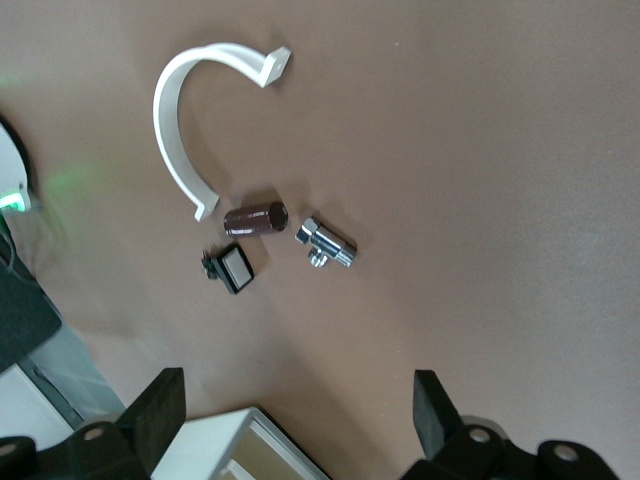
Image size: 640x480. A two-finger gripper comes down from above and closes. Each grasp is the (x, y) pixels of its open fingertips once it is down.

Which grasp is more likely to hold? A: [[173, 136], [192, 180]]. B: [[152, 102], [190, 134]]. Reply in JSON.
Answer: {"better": "B", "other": "too_narrow"}

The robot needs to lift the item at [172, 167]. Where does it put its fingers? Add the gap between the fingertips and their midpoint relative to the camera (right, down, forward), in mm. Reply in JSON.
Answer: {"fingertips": [[152, 84], [188, 122]], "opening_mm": 48, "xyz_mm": [-145, -134, 367]}

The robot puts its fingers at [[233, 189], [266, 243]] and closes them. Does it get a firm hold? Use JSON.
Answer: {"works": true}

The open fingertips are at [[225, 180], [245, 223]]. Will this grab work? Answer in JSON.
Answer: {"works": false, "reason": "finger_hits_object"}

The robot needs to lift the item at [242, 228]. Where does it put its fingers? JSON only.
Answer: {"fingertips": [[248, 193], [268, 237]]}

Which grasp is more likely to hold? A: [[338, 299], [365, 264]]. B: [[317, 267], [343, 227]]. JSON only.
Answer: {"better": "B", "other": "misses"}

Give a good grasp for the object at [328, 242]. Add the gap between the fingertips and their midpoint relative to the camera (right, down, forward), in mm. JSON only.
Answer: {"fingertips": [[298, 244], [365, 241]], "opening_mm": 74, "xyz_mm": [7, -1, 374]}

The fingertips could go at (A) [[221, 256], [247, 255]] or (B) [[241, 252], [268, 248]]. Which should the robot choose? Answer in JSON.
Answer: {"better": "A", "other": "misses"}

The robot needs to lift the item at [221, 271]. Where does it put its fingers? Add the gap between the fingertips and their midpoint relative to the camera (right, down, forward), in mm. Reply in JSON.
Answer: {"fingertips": [[216, 242], [258, 286]], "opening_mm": 69, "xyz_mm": [-99, 24, 446]}

